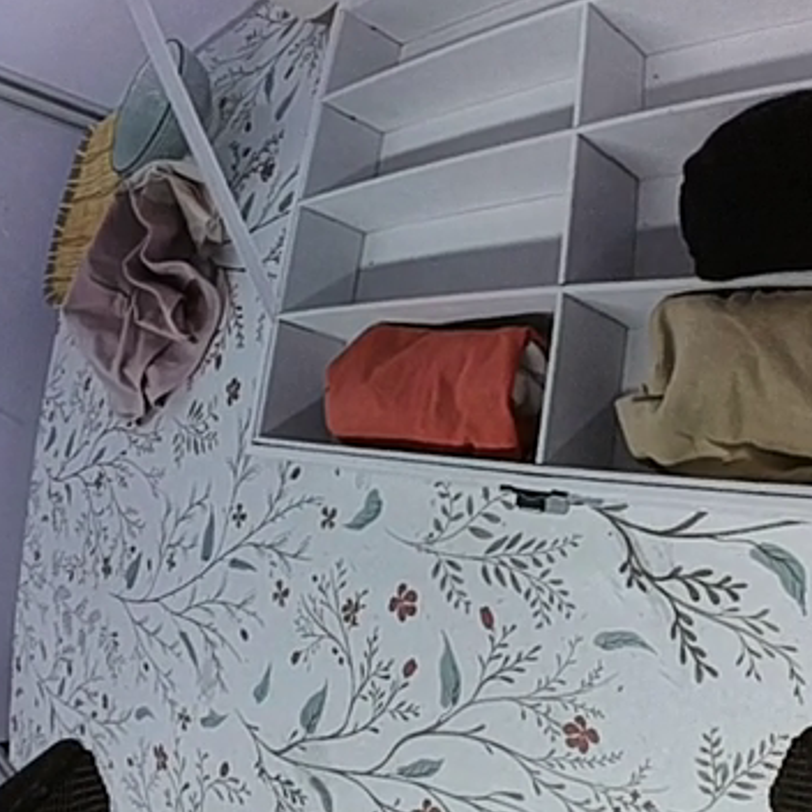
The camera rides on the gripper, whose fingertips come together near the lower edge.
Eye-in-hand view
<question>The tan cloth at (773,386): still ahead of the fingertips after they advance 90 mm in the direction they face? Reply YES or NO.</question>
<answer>YES</answer>
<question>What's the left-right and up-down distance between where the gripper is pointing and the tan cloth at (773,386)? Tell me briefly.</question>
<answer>Jog 87 mm to the right and 7 mm up.</answer>
